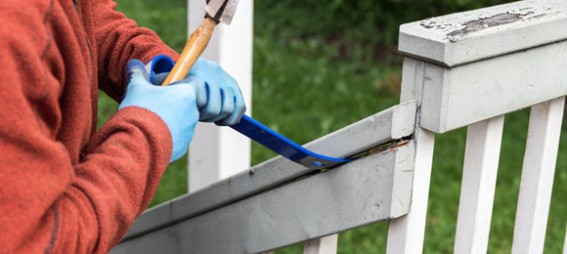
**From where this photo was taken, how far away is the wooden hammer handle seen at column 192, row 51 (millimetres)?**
1259 mm

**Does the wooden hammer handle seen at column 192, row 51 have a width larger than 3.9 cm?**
No

